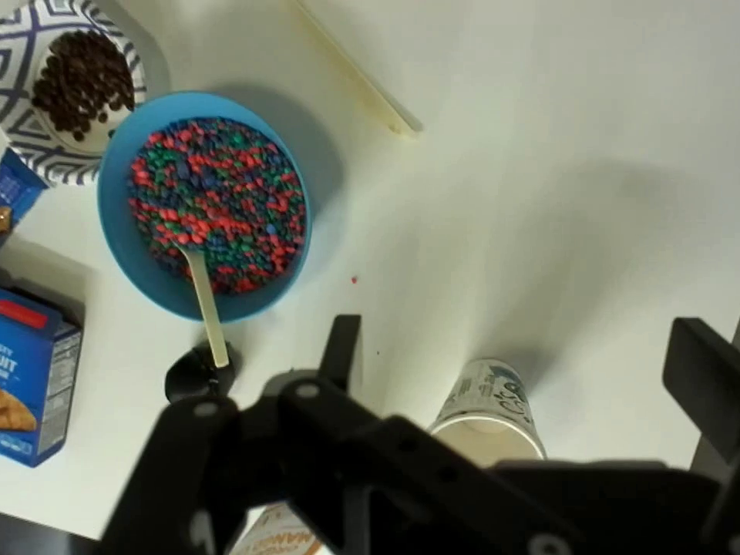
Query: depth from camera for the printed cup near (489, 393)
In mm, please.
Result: About 392 millimeters.
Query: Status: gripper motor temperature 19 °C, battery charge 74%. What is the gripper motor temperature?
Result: The gripper motor temperature is 19 °C.
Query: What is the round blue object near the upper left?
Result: It is a bowl filled with small, colorful pieces.
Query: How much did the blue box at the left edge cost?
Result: I can't tell the price of the blue box from this photo.
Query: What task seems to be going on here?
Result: Scooping or sorting food items
